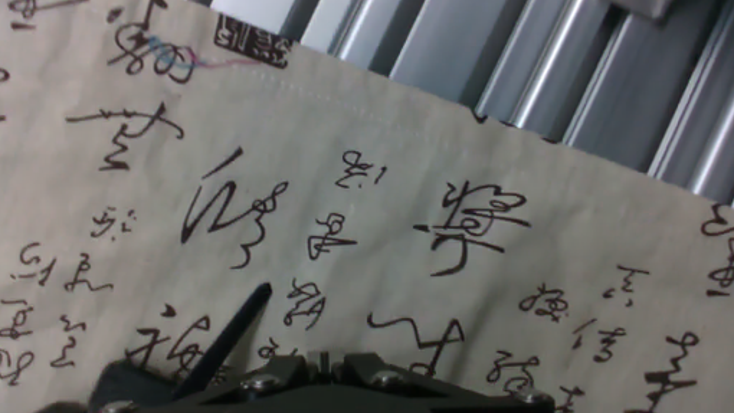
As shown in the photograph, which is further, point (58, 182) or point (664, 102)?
point (664, 102)

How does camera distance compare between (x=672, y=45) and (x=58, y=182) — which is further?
(x=672, y=45)

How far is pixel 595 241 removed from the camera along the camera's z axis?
0.891ft

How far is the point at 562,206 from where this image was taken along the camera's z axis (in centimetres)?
27.0

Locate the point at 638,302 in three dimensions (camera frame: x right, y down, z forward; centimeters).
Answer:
(11.1, 3.9, 27.5)

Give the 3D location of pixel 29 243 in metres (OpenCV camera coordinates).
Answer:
(-0.134, 0.015, 0.254)

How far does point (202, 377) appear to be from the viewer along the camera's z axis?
0.804ft

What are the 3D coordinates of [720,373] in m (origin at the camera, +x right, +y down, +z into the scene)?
(0.145, 0.068, 0.278)

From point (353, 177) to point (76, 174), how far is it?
0.364 ft

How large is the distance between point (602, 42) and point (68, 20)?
0.720 feet

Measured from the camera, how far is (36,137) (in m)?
0.254

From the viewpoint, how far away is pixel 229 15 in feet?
0.863

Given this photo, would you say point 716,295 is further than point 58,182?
Yes

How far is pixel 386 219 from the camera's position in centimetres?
26.6

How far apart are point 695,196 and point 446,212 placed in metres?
0.101

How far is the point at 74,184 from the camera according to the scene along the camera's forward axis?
25.6 centimetres

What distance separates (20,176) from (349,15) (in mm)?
148

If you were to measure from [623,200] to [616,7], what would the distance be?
8.1 centimetres

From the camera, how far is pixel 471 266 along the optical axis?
0.878 ft

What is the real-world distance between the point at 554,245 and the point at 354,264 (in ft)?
0.269

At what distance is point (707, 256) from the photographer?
0.274m
